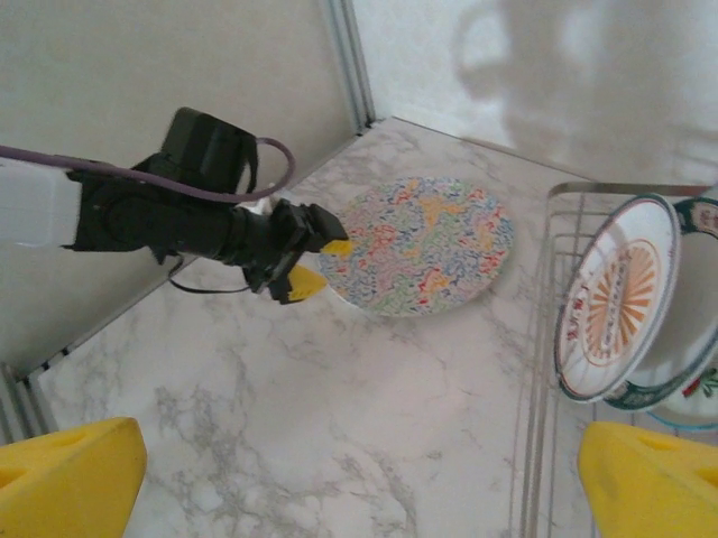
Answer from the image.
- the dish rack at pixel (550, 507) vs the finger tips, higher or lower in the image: Lower.
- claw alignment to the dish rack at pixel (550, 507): Right by 15.6 cm and down by 25.6 cm.
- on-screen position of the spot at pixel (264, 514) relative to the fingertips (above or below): Below.
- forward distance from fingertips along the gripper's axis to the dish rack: 18.0 cm.
